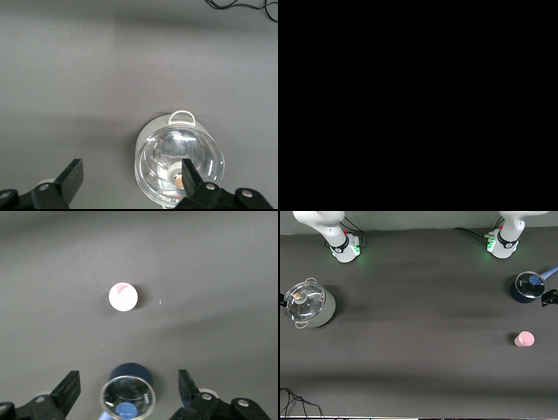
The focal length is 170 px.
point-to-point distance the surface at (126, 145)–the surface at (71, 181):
466 mm
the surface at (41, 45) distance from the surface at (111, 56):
230 mm
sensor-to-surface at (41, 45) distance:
535 mm
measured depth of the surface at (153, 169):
538 mm
